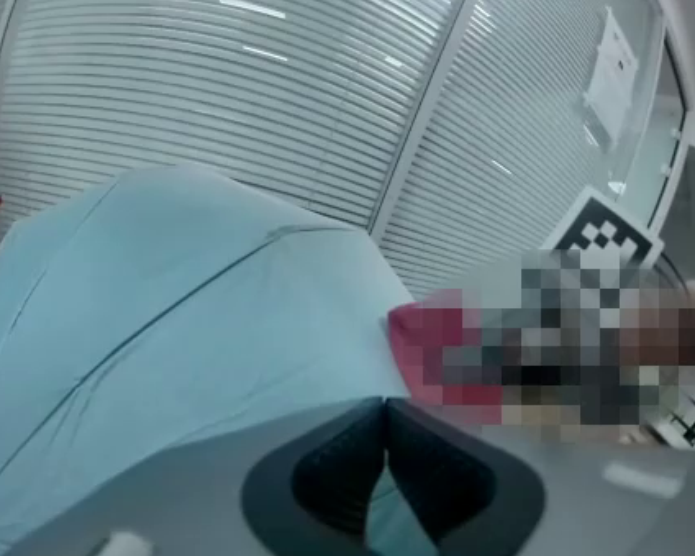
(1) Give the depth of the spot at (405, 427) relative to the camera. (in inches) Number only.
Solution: 3
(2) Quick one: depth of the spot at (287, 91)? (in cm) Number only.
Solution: 44
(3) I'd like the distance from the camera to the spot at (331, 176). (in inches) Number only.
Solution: 22
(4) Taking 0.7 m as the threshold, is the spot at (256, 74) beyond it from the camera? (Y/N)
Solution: N
